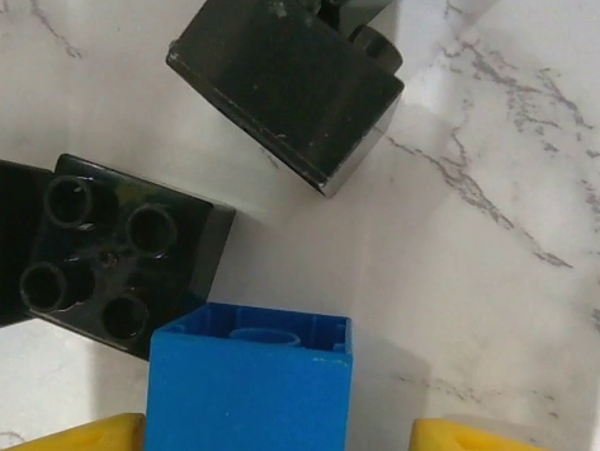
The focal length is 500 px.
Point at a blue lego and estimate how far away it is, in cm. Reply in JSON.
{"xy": [250, 384], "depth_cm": 7.6}
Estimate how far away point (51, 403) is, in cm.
11.6
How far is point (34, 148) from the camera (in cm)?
11.4
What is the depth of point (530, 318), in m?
0.100
